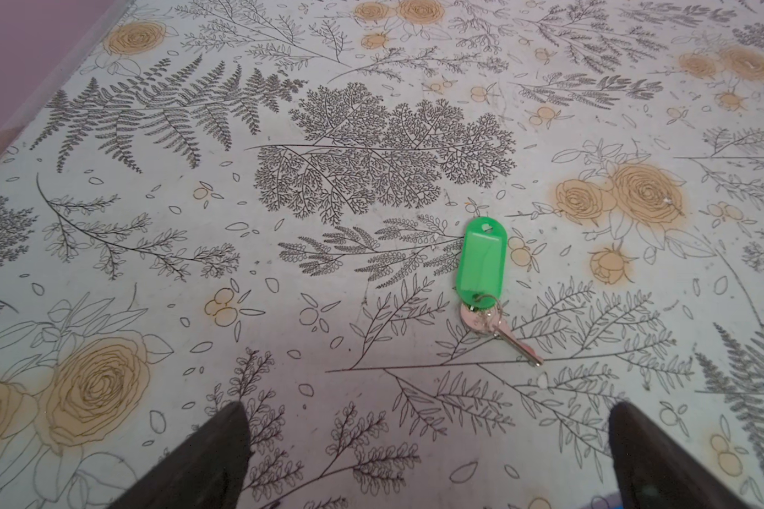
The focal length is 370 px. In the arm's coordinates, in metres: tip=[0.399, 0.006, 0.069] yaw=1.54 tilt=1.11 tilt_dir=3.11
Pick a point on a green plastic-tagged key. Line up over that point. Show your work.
Green plastic-tagged key: pixel (482, 264)
Where the gripper would land: (427, 454)
Offset right in the picture ≈ 0.027 m
Offset up in the picture ≈ 0.074 m
Picture right, in the arm's axes = (cos(yaw), sin(yaw)) = (cos(1.54), sin(1.54)) = (0.031, 1.000)
Picture up, in the arm's axes = (-sin(yaw), cos(yaw)) = (-1.000, 0.031)
Move = offset right · picture right + offset up · picture up = 0.027 · (0.031, 1.000) + 0.074 · (-1.000, 0.031) = (-0.073, 0.029) m
Goal = tip + move = (0.399, 0.006) + (-0.073, 0.029) = (0.326, 0.035) m
Distance to move = √((-0.073)² + 0.029²) = 0.079 m
Lined up before moving (within 0.02 m)? 0.079 ≥ 0.02, so no
